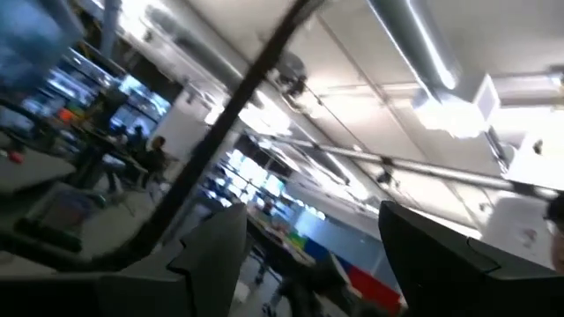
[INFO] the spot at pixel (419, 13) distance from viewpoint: 173 centimetres
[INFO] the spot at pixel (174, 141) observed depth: 479 centimetres
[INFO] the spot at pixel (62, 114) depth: 292 centimetres
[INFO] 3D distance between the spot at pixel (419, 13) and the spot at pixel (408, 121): 200 centimetres
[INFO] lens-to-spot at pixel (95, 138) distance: 290 centimetres
